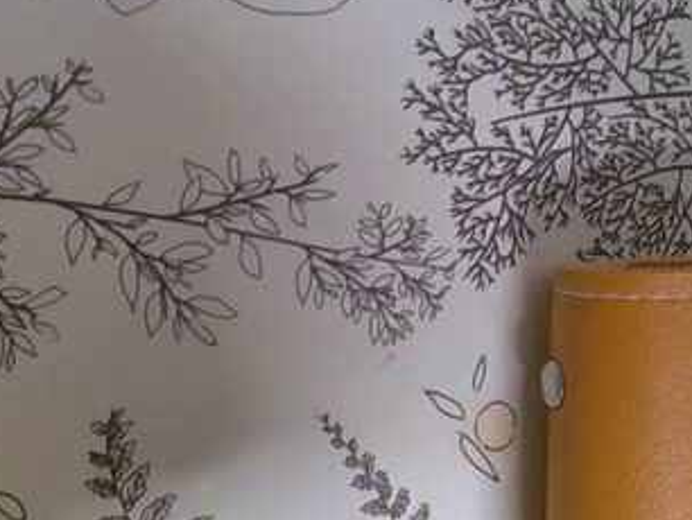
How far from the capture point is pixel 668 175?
0.463 feet

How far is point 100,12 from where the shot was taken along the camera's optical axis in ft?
0.319

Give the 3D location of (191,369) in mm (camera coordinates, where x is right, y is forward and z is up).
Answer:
(-19, 106, -13)

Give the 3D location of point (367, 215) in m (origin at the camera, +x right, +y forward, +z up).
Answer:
(0.003, 0.116, 0.006)

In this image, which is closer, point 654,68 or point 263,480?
point 263,480

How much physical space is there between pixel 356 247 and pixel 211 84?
1.11 inches

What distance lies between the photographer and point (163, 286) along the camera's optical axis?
10.3 cm

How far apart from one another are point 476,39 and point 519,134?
1.5cm

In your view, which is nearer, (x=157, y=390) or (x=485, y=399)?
(x=157, y=390)

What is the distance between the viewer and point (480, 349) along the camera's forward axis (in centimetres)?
12.7

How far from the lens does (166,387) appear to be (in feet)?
0.343

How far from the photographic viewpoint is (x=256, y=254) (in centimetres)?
10.9

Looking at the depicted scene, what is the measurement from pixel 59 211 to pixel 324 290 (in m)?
0.035

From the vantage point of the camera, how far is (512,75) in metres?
0.125

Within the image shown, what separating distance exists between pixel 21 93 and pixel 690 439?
0.297ft

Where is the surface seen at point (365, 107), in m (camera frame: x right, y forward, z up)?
(0.002, 0.115, 0.020)

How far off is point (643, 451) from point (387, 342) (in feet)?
0.113

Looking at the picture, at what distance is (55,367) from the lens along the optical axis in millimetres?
98

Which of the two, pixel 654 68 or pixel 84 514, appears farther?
pixel 654 68

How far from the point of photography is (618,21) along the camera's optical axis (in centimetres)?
13.4
